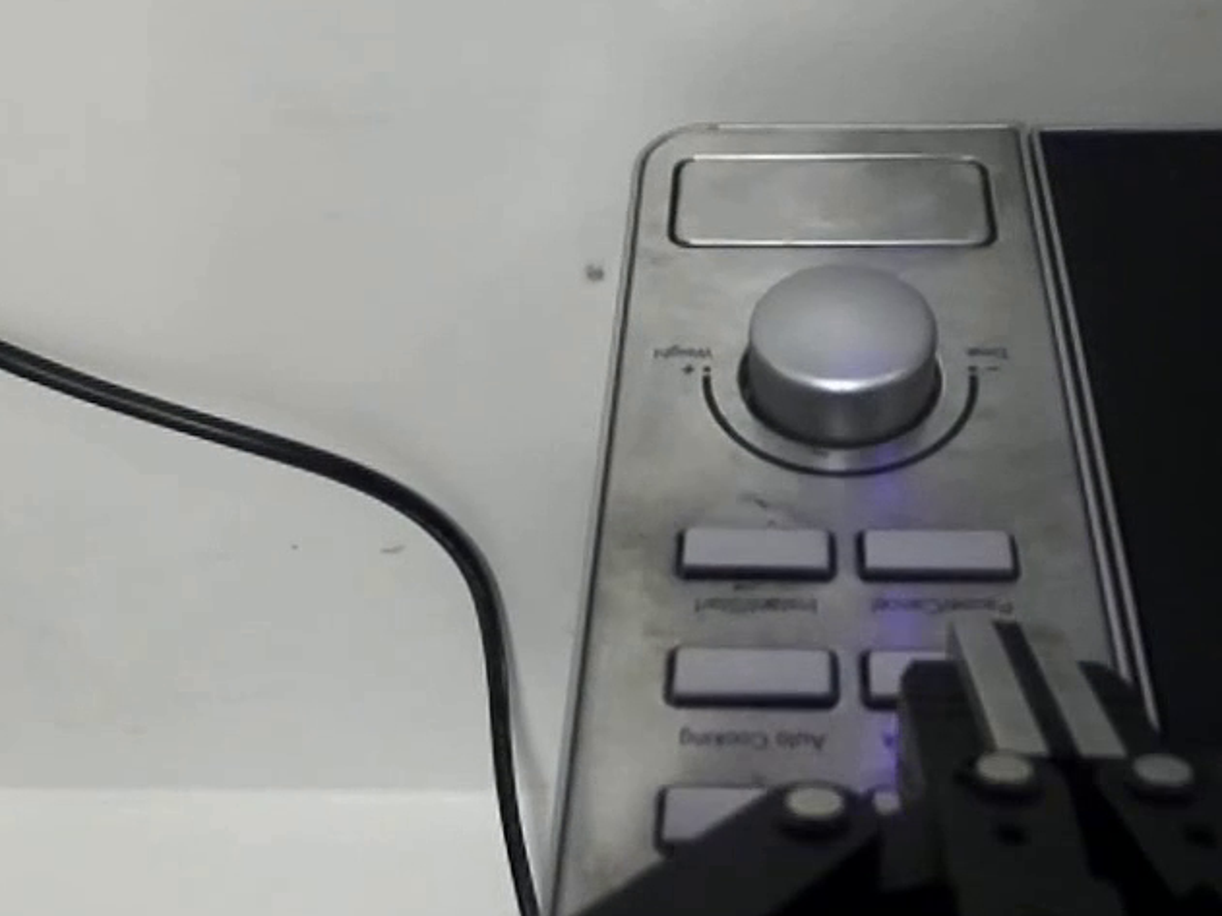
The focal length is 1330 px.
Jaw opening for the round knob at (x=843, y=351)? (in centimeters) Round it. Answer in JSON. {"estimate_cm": 3}
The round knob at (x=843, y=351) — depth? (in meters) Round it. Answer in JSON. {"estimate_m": 0.21}
